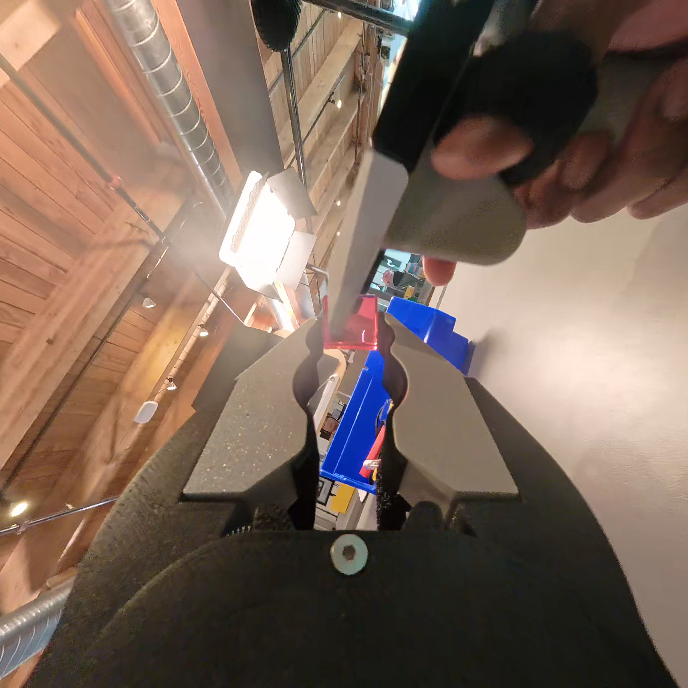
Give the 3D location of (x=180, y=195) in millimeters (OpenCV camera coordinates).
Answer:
(-1456, -1315, 2749)

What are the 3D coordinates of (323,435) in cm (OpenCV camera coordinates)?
(-12.2, 55.1, 179.0)

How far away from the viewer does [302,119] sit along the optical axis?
449.6 cm

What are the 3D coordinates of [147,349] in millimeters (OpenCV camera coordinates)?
(-2287, 77, 3563)

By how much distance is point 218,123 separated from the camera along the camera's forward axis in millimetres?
2548

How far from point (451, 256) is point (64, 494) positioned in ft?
14.738

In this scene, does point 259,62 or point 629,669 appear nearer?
point 629,669

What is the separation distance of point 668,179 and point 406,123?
89 millimetres

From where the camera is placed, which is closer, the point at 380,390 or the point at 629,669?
the point at 629,669

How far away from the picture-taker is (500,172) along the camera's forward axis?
0.097 m

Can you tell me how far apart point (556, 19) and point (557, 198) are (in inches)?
2.22

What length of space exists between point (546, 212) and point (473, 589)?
0.443ft

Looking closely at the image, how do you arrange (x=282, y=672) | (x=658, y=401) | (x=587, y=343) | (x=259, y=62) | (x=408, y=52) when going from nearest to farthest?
1. (x=282, y=672)
2. (x=408, y=52)
3. (x=658, y=401)
4. (x=587, y=343)
5. (x=259, y=62)

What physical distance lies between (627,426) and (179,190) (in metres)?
3.349

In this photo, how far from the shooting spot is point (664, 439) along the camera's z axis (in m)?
0.099

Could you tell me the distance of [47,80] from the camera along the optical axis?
1.923 m

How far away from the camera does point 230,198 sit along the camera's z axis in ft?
9.092

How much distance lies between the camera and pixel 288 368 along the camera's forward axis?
0.099 meters

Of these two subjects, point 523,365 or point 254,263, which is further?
point 254,263

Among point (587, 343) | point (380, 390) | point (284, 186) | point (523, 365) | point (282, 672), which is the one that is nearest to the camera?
point (282, 672)

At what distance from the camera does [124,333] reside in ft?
10.638

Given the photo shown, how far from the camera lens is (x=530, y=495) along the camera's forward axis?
0.061m
